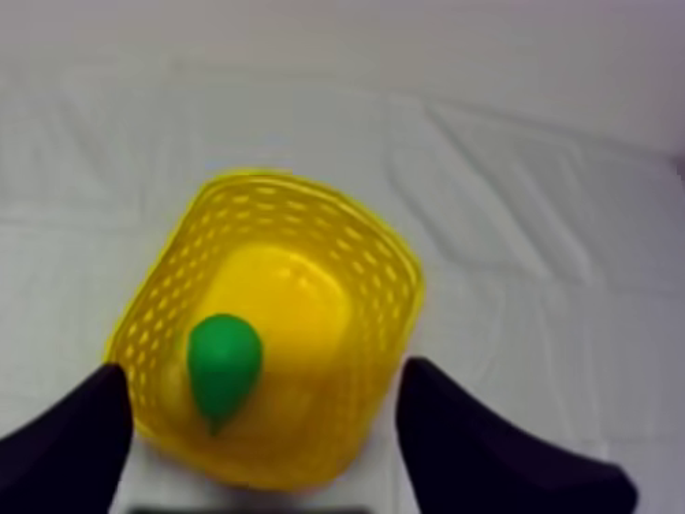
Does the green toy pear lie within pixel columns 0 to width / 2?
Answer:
yes
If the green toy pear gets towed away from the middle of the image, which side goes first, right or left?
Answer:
left
